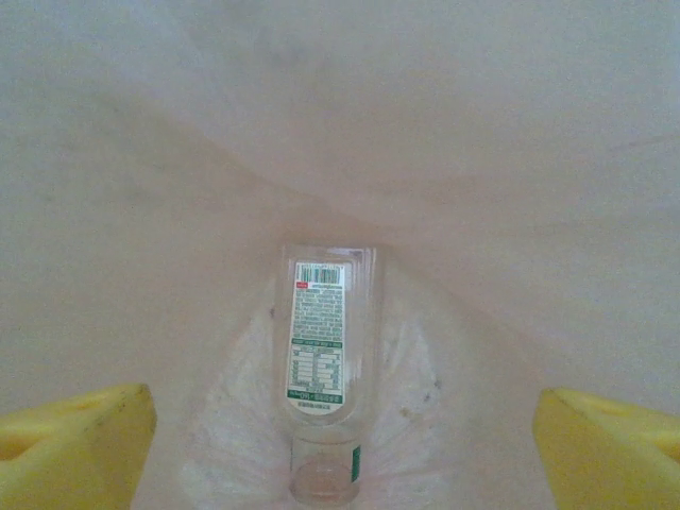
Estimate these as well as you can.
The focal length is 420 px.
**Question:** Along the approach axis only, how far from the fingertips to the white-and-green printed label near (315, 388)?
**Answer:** 3.7 inches.

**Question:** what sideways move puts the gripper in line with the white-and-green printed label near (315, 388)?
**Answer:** Left 0.6 inches.

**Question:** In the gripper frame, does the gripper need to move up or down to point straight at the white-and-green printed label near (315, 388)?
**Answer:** Down.

